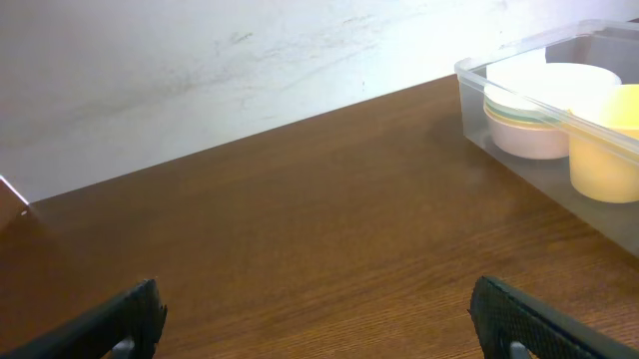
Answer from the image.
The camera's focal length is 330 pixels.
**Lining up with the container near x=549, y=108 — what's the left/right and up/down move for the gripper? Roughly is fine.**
192 mm to the right, then 8 mm up

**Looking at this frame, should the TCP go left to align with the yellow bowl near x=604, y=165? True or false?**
False

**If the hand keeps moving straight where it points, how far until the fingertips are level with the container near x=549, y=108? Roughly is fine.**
Roughly 200 mm

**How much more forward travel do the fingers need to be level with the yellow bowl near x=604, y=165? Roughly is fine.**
Roughly 153 mm

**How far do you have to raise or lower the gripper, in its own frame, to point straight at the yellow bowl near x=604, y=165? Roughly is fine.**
25 mm down

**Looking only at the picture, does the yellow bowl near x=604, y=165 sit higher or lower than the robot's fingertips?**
Higher

